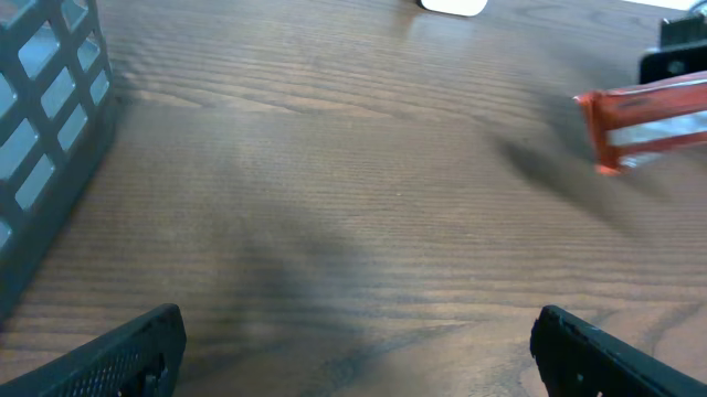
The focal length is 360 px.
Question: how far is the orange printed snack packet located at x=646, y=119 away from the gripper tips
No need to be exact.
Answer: around 23 centimetres

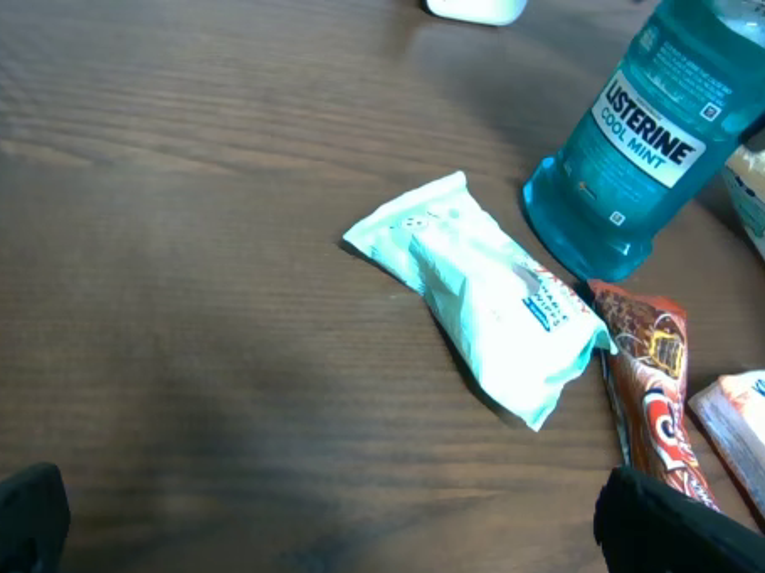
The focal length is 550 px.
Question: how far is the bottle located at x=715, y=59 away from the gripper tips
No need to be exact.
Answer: around 22 centimetres

